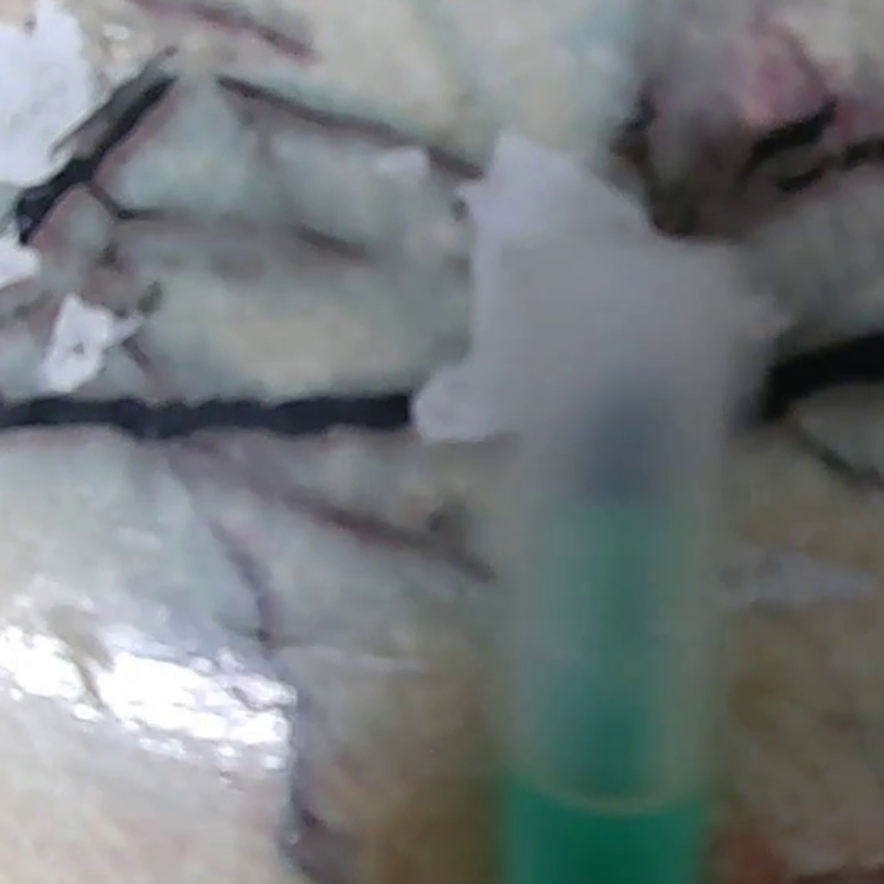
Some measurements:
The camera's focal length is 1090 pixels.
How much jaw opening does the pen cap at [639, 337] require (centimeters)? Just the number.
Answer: 1.5
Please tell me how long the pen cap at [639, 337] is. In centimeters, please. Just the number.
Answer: 3.8
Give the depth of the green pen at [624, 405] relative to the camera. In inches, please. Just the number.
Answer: 2.9
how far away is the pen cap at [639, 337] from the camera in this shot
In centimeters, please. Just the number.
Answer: 7.3
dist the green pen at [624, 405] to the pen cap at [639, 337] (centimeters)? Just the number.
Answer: 0.5
